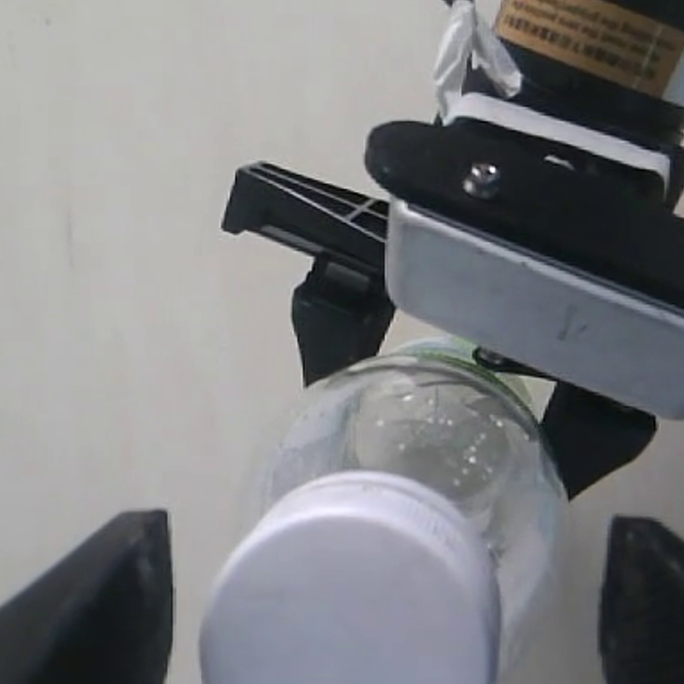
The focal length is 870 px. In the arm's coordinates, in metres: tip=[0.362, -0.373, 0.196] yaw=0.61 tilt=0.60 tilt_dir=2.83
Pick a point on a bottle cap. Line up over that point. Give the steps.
Bottle cap: at (351, 631)
Spot straight below the gripper: (398, 579)
Error right in the image ~ -0.003 m
Error up in the image ~ -0.005 m
Image right, in the arm's axes = (cos(yaw), sin(yaw)) = (cos(0.61), sin(0.61)) = (0.820, 0.573)
Image up, in the arm's axes = (-sin(yaw), cos(yaw)) = (-0.573, 0.820)
Move = error right * image right + error up * image up = -0.003 * (0.820, 0.573) + (-0.005) * (-0.573, 0.820) = (0.000, -0.006) m
New position = tip + move = (0.362, -0.373) + (0.000, -0.006) = (0.362, -0.379) m
Length of the move = sqrt(0.000**2 + (-0.006)**2) = 0.006 m
Already lined up (within 0.02 m)? 0.006 < 0.02, so yes
